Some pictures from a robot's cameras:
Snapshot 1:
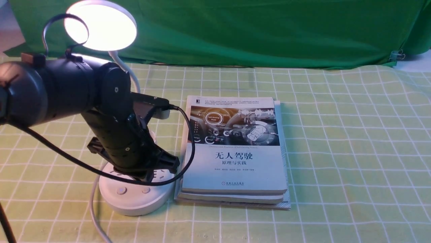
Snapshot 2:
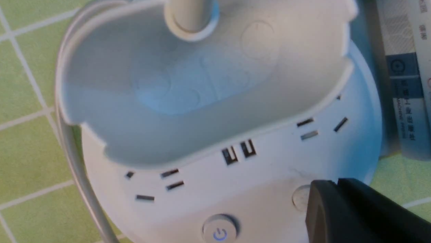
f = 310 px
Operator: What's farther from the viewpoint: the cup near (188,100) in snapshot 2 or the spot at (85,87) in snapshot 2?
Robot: The cup near (188,100) in snapshot 2 sits farther back.
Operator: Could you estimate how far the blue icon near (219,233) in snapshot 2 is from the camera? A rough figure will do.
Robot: Maybe 14cm.
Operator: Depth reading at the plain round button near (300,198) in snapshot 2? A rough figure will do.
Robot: Somewhere near 14cm.
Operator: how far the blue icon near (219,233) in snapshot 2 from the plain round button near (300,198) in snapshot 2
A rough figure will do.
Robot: roughly 4cm
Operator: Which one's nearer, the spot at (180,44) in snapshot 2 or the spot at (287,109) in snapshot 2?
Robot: That's the spot at (287,109) in snapshot 2.
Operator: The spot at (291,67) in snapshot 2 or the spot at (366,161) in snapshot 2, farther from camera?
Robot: Looks like the spot at (366,161) in snapshot 2.
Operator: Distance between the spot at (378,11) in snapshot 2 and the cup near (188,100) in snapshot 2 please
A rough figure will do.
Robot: Roughly 10cm in a straight line.
